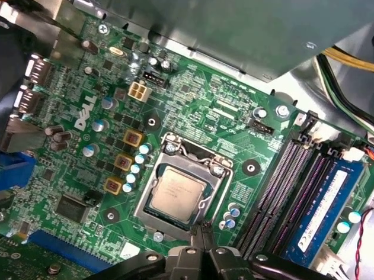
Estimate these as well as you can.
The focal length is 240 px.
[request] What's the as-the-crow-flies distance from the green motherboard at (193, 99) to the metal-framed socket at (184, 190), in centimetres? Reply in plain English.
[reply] Roughly 6.3 centimetres.
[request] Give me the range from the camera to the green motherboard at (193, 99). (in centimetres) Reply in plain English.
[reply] 16.1 centimetres.
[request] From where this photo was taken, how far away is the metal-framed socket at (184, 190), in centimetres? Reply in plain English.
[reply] Around 16.0 centimetres.
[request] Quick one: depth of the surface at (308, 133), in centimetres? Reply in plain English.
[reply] Roughly 14.5 centimetres from the viewpoint.
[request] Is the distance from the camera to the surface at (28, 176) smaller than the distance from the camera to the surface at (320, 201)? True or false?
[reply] false
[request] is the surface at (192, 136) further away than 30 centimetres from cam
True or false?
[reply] false
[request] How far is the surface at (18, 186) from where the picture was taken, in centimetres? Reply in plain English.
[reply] Looks like 17.3 centimetres.
